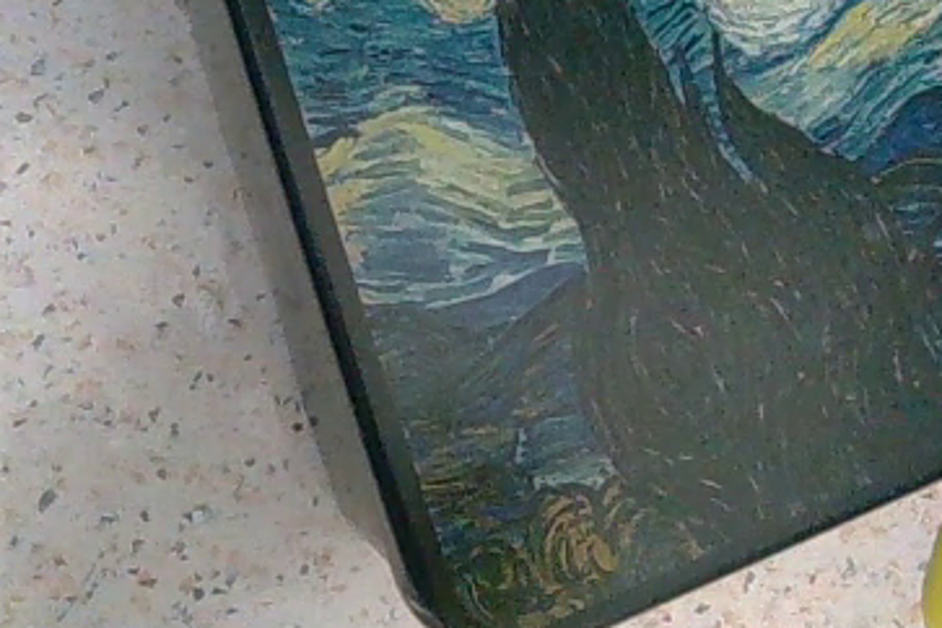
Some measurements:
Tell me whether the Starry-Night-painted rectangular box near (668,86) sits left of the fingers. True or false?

False.

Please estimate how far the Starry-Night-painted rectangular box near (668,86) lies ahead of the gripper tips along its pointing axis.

8 cm or so.

